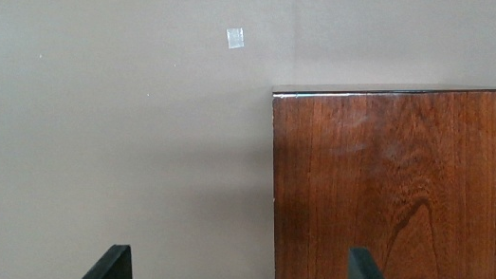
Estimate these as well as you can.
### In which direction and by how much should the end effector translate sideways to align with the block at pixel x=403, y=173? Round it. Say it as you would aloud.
sixteen centimetres right

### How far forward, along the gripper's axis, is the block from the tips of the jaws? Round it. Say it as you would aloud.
twenty-two centimetres

